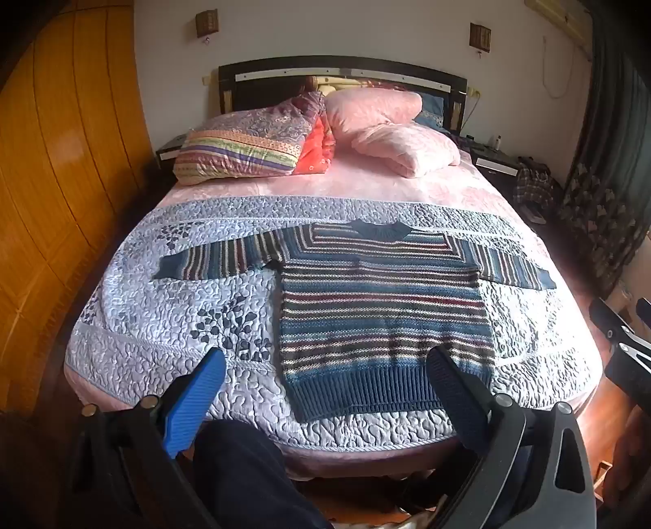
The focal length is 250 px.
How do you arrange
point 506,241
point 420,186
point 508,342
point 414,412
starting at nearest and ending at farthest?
point 414,412 → point 508,342 → point 506,241 → point 420,186

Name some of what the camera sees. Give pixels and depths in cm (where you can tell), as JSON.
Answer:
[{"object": "bed", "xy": [407, 187], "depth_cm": 101.0}, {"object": "wooden wardrobe", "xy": [60, 184]}, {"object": "quilt", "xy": [163, 326], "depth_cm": 52.0}, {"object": "headboard", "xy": [342, 63], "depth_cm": 134.0}]

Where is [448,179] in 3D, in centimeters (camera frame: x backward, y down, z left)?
(-111.6, -51.1, -63.5)

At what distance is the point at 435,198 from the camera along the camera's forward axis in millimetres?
959

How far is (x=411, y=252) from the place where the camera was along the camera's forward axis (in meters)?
0.72

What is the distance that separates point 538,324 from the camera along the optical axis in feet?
1.76

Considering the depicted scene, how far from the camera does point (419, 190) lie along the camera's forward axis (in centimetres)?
99.5

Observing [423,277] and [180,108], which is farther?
[180,108]

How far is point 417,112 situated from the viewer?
3.779ft

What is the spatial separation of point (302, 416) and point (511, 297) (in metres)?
0.67

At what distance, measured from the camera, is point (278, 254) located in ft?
2.23

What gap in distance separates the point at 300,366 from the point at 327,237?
0.40 meters

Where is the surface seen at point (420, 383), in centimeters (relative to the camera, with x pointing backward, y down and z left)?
(-45.3, 21.7, -19.4)

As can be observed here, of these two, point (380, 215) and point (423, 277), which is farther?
point (380, 215)

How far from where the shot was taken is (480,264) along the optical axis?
0.69 meters

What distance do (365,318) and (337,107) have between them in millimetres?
1045

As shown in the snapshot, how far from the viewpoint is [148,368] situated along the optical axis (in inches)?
17.37

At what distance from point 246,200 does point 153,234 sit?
0.39 meters
